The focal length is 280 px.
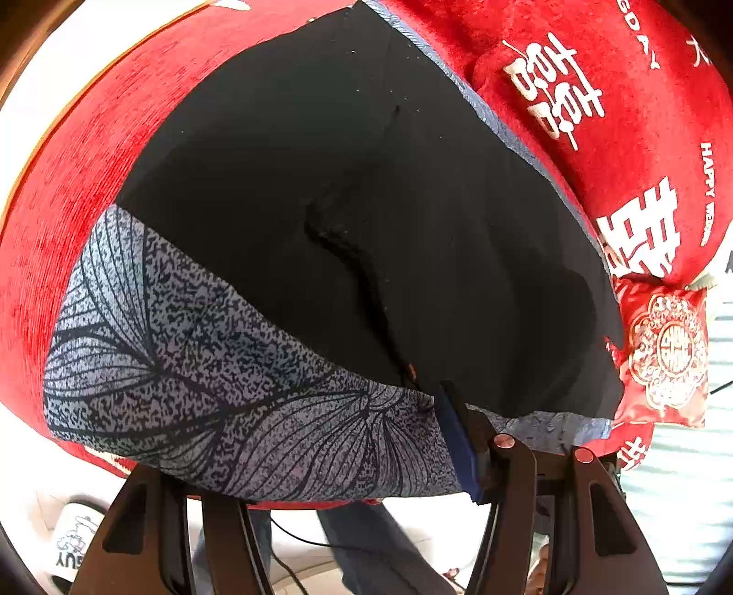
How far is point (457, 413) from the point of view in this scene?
9.5cm

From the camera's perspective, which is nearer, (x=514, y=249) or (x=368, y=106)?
(x=368, y=106)

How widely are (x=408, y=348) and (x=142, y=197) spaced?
0.151 m

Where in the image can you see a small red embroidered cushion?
(664, 353)

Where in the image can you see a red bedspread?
(83, 183)

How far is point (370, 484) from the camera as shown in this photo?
0.091 metres

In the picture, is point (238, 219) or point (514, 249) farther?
point (514, 249)

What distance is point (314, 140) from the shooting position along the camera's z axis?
12.5 centimetres

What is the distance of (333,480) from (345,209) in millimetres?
119

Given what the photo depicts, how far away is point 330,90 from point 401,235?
10.3 centimetres

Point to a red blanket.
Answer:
(619,115)

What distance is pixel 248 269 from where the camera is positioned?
112mm

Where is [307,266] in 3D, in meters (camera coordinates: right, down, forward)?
(-0.029, -0.021, 0.127)

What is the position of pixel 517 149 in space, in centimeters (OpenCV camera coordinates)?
(17.2, -19.0, 26.0)

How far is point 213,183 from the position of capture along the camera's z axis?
10.2cm

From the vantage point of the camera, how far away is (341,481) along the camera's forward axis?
0.084 metres

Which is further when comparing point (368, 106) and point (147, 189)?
point (368, 106)

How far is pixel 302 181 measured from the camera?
0.123 m

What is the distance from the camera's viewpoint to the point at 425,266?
16.1 cm

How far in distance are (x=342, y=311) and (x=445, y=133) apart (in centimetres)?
16.5
